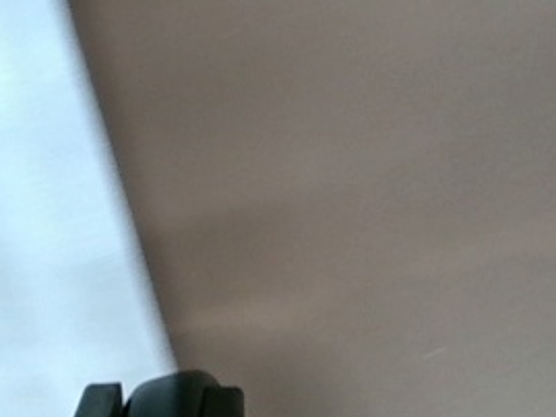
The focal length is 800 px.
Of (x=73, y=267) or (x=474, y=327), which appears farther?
(x=474, y=327)

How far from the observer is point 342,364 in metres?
0.255

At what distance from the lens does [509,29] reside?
8.41 inches

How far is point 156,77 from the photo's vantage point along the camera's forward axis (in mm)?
210

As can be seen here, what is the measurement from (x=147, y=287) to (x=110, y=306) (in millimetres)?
12

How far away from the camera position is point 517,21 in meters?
0.213

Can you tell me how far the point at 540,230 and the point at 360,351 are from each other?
6.5cm

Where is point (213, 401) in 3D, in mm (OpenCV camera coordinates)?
(-12, 36, 152)

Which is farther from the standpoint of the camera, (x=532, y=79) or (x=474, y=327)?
(x=474, y=327)

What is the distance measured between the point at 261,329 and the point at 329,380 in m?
0.029

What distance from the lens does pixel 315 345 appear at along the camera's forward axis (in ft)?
0.825

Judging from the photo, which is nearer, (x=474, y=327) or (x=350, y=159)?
(x=350, y=159)

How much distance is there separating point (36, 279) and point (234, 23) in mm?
94

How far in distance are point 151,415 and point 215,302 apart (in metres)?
0.102

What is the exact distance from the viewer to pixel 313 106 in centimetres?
21.8

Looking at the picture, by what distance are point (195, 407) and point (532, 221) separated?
13.3cm

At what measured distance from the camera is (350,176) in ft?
0.749

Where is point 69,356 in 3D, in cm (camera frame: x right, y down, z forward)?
(-6.4, 4.5, 24.3)

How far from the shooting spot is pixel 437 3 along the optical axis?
8.22 inches

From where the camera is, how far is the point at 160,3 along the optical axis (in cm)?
20.2

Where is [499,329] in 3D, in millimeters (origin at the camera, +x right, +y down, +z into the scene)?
(67, 36, 255)
